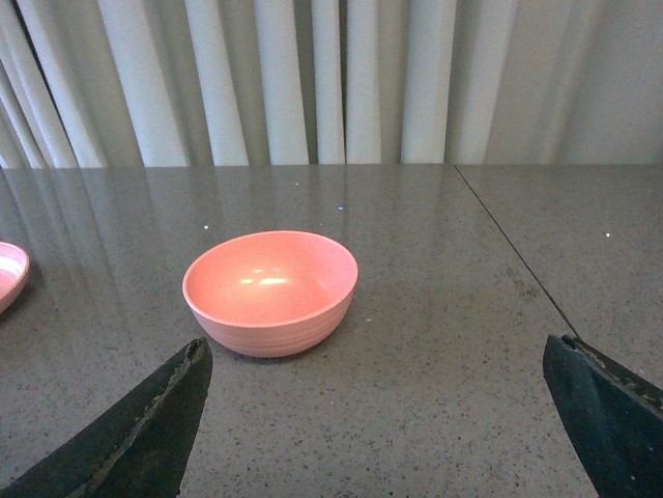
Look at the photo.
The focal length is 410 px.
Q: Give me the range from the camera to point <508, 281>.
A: About 40.5 cm.
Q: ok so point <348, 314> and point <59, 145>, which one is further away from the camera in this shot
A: Point <59, 145>.
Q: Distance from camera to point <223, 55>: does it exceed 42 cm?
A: Yes.
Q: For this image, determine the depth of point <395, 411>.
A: About 27.6 cm.
